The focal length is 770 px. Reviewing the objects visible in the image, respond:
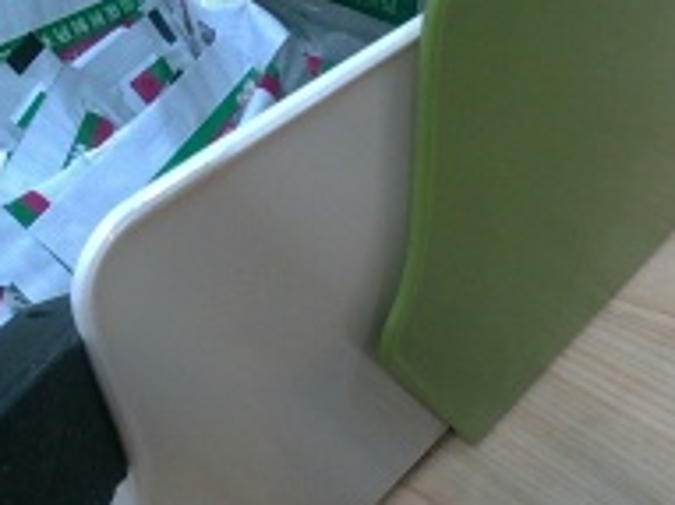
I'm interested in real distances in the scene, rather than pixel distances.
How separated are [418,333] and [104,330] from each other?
0.066m

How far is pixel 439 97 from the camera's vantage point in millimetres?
94

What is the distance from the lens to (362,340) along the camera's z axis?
4.83 inches

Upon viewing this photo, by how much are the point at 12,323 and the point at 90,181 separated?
0.072 m

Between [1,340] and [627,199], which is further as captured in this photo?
[627,199]

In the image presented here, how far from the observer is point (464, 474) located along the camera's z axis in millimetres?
180

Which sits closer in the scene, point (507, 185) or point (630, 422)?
point (507, 185)

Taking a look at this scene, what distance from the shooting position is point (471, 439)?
0.589 ft

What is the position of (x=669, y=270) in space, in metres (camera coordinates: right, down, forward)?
(0.097, 0.005, 0.221)

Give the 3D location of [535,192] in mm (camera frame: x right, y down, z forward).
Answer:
(36, -11, 139)

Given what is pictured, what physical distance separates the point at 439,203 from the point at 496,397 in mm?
78

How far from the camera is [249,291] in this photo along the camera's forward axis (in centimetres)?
8.7

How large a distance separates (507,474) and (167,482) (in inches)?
4.24

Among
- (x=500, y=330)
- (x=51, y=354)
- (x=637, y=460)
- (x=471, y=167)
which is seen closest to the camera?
(x=51, y=354)

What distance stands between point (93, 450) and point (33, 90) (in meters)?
0.125

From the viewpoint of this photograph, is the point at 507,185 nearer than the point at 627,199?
Yes

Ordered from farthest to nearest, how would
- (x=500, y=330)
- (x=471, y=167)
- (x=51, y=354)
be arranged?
(x=500, y=330), (x=471, y=167), (x=51, y=354)

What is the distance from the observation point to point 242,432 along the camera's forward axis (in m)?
0.100

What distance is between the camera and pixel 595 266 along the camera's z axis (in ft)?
0.616

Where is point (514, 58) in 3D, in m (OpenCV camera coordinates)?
(0.025, -0.028, 0.111)

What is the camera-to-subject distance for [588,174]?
0.155m

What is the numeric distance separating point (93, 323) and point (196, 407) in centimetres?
2.2

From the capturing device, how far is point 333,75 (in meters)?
0.081
